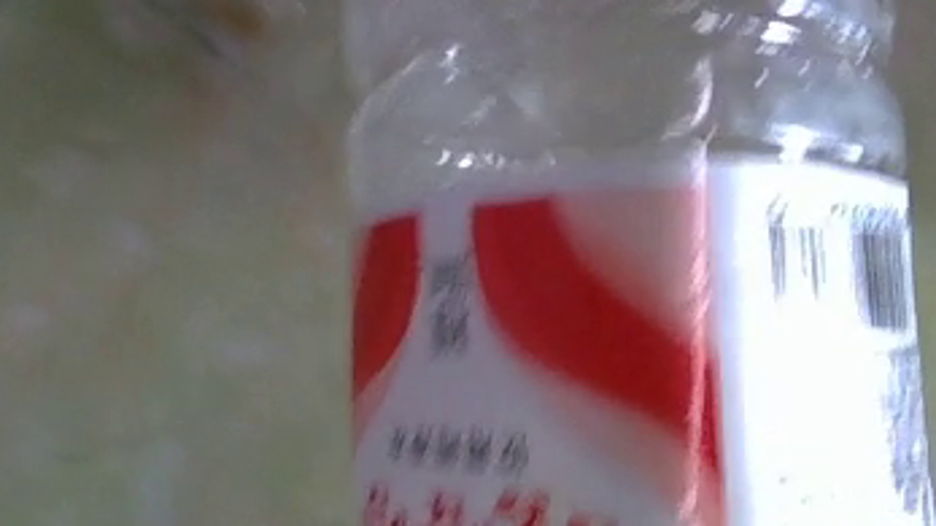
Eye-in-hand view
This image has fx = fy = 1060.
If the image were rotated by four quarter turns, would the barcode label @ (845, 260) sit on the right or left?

Right.

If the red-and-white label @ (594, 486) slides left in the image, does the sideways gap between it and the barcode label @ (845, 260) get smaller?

No.

